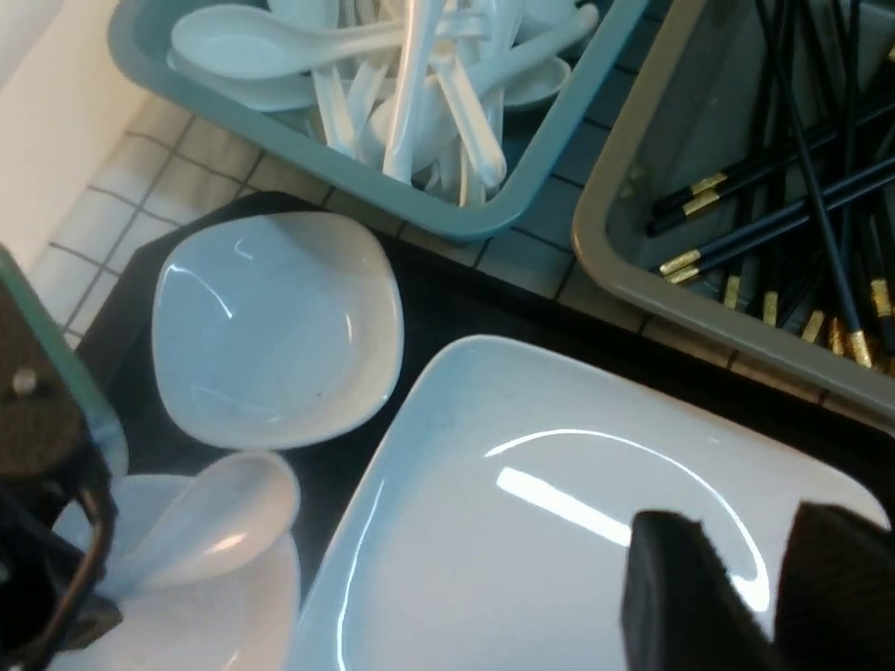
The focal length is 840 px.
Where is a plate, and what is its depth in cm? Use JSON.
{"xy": [560, 521], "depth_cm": 40.9}
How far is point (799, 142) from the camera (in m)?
0.435
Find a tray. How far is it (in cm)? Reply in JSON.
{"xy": [447, 290], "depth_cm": 45.1}
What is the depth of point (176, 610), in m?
0.407
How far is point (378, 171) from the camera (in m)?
0.387
